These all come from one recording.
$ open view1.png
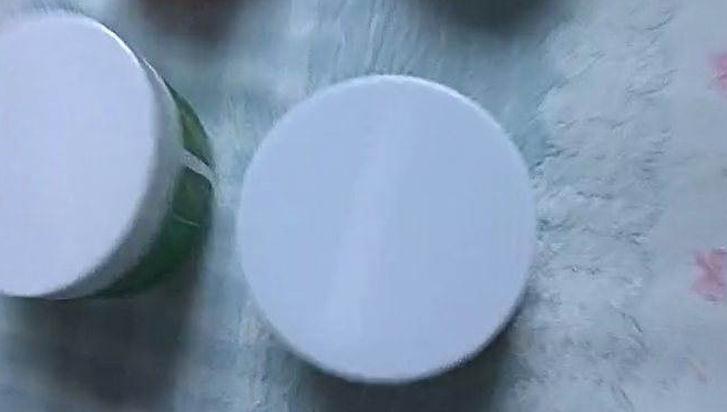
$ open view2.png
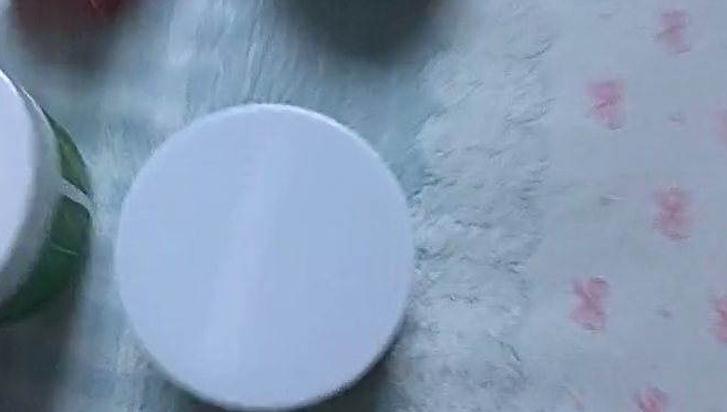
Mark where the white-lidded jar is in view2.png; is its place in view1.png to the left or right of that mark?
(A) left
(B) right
B
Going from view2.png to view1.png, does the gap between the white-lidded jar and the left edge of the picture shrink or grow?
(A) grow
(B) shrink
A
